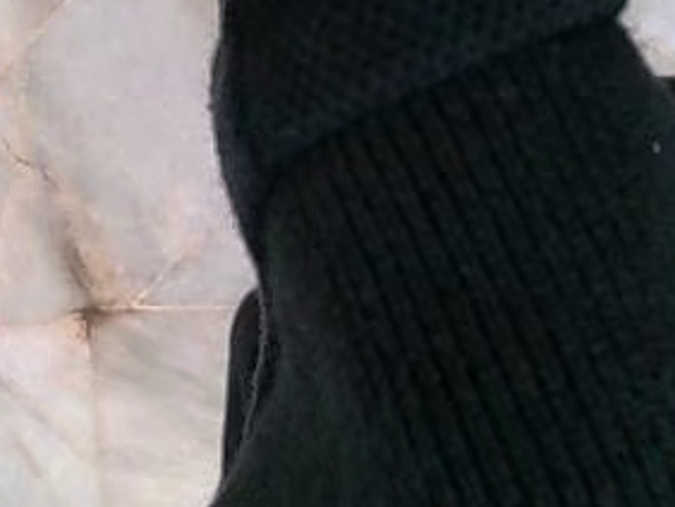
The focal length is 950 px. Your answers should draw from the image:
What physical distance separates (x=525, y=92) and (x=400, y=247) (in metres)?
0.012

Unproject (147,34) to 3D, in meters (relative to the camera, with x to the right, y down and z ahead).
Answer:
(-0.164, -0.188, 0.809)

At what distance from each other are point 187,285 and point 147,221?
2.88 inches

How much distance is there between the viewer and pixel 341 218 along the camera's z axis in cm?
6.1

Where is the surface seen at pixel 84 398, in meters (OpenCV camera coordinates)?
(-0.247, 0.140, 0.950)

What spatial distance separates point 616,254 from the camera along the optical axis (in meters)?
0.061

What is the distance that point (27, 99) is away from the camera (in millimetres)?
832

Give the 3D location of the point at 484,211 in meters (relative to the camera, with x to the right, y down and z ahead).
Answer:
(0.009, -0.003, 0.059)

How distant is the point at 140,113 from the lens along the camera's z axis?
0.837 m

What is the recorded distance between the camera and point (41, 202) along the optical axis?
0.870 m

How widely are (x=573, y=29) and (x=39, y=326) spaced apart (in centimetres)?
91.5

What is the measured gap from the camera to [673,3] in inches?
29.77

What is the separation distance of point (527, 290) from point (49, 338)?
0.915 metres

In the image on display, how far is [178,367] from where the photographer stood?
0.937m

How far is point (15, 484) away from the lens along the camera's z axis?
0.989 metres

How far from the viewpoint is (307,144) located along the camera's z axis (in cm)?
6.1
